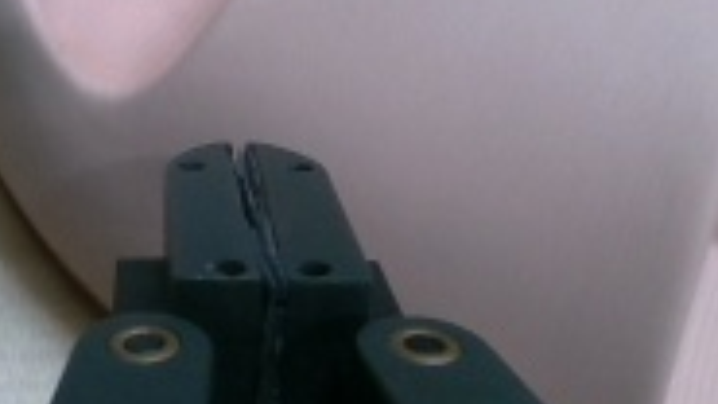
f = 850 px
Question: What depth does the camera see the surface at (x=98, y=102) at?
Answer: approximately 12.2 cm

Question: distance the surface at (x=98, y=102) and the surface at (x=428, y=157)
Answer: approximately 5.2 cm

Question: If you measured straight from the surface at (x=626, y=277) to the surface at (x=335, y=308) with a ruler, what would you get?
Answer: approximately 6.6 cm

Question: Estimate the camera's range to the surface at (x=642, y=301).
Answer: approximately 13.6 cm

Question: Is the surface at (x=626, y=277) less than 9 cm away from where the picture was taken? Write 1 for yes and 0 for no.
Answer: 0

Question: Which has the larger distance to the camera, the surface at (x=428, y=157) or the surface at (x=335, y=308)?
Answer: the surface at (x=428, y=157)

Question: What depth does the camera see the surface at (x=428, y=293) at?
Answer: approximately 12.3 cm

